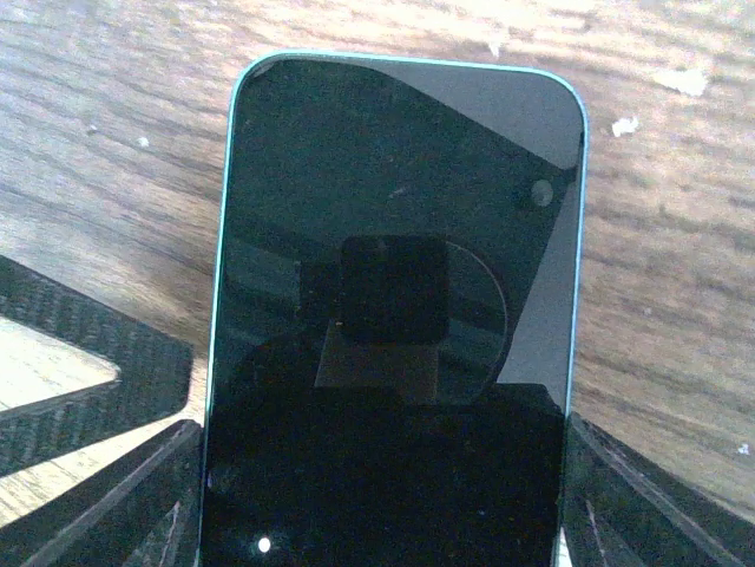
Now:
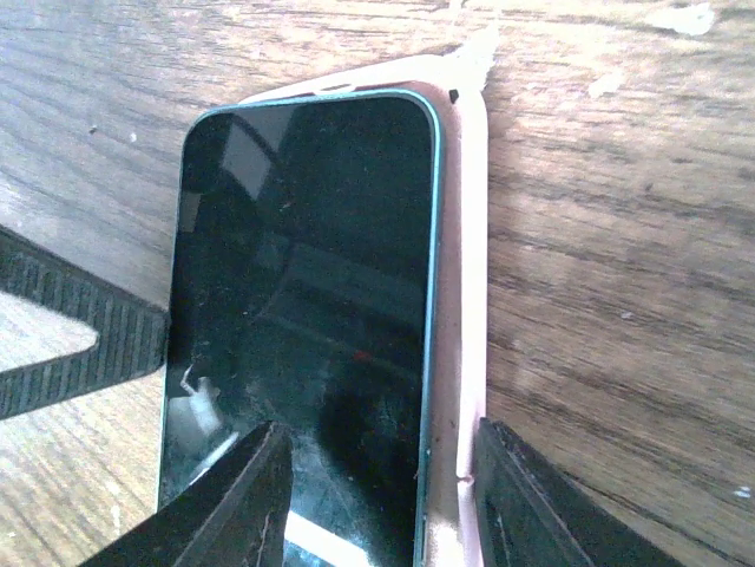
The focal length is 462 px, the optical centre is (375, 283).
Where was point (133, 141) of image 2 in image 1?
[144, 145]
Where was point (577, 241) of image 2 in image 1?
[604, 250]
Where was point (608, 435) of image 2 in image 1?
[636, 412]
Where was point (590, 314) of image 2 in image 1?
[617, 311]
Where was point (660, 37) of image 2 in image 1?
[666, 93]
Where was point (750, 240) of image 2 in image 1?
[740, 251]
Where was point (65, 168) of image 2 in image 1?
[51, 168]
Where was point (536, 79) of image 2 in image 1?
hidden
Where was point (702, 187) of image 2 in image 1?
[703, 209]
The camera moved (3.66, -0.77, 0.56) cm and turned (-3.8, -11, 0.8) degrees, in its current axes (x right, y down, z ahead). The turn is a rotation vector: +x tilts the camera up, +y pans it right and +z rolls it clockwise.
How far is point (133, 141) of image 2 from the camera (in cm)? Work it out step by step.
Same point in image 1: (144, 145)
Lens distortion: small
With the camera's turn undone = (144, 145) rotated by (3.8, 11, -0.8) degrees = (241, 125)
Shift in x = 241 - 133 = 108 px
Pixels from centre = 241 - 375 = -134 px
Depth = (focal length * move right - pixels from centre * move ahead) / shift = (462 * 3.66 - (-134) * 0.56) / 108 = (1690.92 - (-75.04)) / 108 = 1765.96 / 108 = 16.4 cm
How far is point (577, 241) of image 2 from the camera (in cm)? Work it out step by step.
Same point in image 1: (604, 250)
Lens distortion: small
With the camera's turn undone = (604, 250) rotated by (3.8, 11, -0.8) degrees = (729, 208)
Shift in x = 729 - 577 = 152 px
Pixels from centre = 729 - 375 = 354 px
Depth = (focal length * move right - pixels from centre * move ahead) / shift = (462 * 3.66 - 354 * 0.56) / 152 = (1690.92 - 198.24) / 152 = 1492.68 / 152 = 9.8 cm
